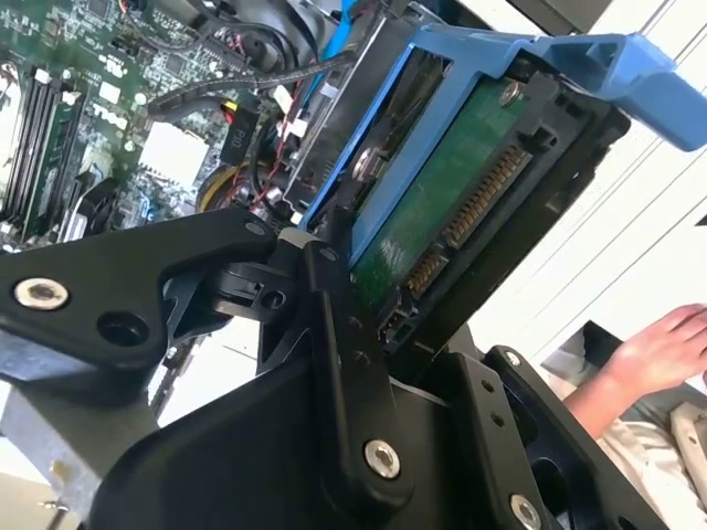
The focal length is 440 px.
Now determine: the spot at pixel [281, 356] or the spot at pixel [138, 286], which is farther from the camera?
A) the spot at pixel [281, 356]
B) the spot at pixel [138, 286]
A
Now determine: the spot at pixel [612, 493] or the spot at pixel [295, 509], which is farther from the camera?
A) the spot at pixel [295, 509]
B) the spot at pixel [612, 493]
B
Now determine: the spot at pixel [667, 213] or the spot at pixel [179, 292], which is farther from the camera?
A) the spot at pixel [179, 292]
B) the spot at pixel [667, 213]
B
What's the depth to the spot at pixel [380, 242]?
A) 22.8 cm
B) 12.5 cm
C) 6.8 cm
D) 41.5 cm
B
What's the straight distance from the spot at pixel [281, 356] over to the spot at pixel [295, 509]?
A) 4.6 cm
B) 7.4 cm
C) 2.9 cm
A
How far is the spot at pixel [667, 213] from the spot at pixel [612, 493]?
A) 10.7 cm
B) 21.2 cm
C) 5.4 cm
D) 42.0 cm
D
